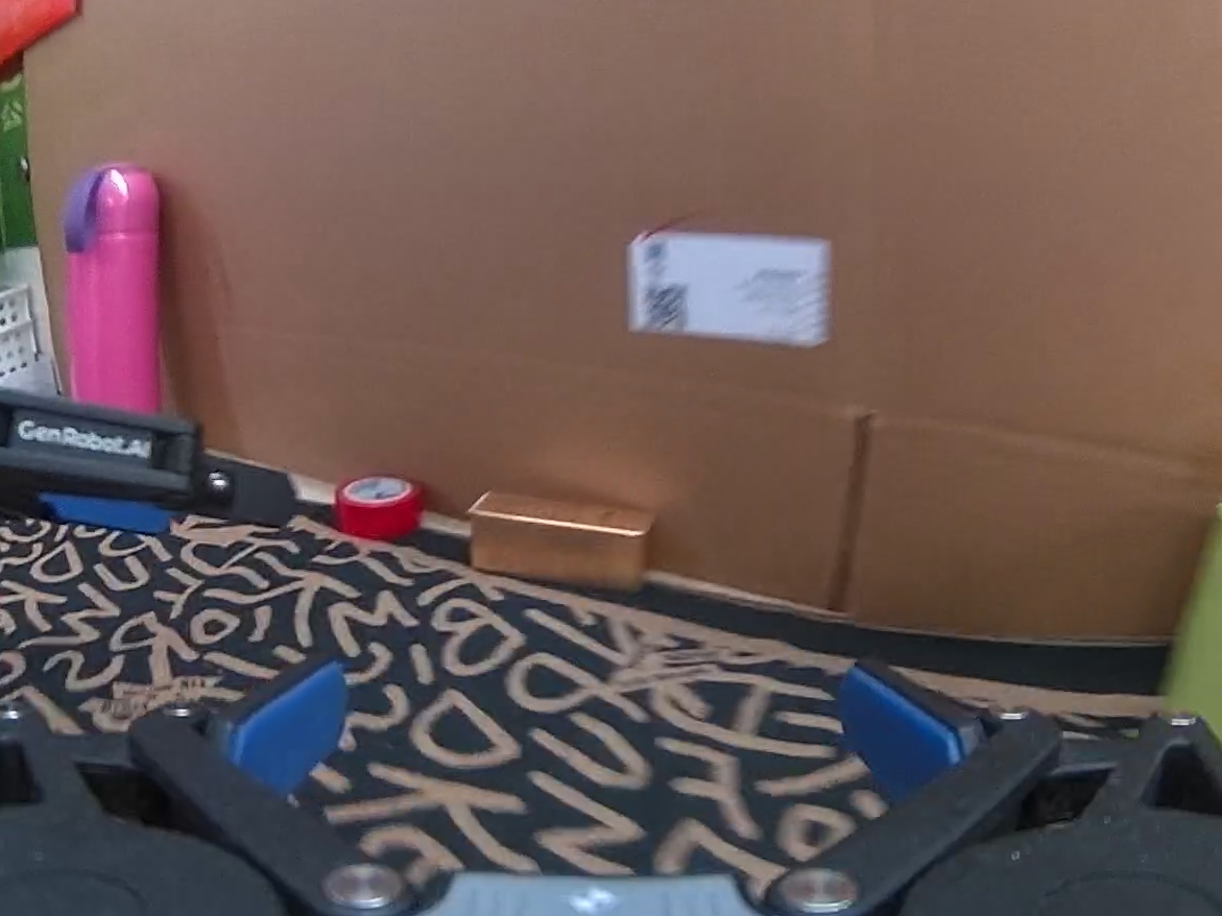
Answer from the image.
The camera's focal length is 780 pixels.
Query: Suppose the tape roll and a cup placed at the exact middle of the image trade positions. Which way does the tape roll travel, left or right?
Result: Right.
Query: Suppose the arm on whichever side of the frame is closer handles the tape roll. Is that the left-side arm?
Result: Yes.
